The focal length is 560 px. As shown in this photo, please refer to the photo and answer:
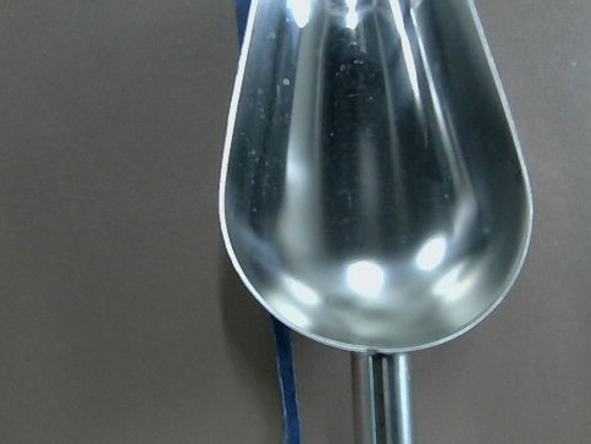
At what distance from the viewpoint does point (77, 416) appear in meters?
0.21

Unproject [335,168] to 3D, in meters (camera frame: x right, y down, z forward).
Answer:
(0.014, -0.019, 0.205)

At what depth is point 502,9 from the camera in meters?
0.23

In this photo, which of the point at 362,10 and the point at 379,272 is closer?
the point at 379,272

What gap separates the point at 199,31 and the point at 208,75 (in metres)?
0.02

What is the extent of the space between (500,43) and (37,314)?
209 mm

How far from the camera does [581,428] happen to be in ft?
0.72

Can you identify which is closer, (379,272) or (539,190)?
(379,272)

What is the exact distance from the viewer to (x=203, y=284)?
8.58 inches

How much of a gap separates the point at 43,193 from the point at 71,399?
80 mm

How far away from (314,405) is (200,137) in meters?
0.11

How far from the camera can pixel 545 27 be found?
227 millimetres

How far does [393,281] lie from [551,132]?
0.09 m

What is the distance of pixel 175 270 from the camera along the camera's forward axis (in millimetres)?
218

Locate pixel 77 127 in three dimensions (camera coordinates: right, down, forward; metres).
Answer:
(-0.085, -0.036, 0.219)

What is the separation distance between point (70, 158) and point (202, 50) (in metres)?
0.07

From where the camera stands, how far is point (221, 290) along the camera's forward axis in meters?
0.22

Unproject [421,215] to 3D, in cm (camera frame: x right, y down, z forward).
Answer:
(4.5, -0.2, 20.2)

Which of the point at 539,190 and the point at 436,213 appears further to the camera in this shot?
the point at 539,190

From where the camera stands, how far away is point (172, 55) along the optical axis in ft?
0.73

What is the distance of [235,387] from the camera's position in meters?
0.22
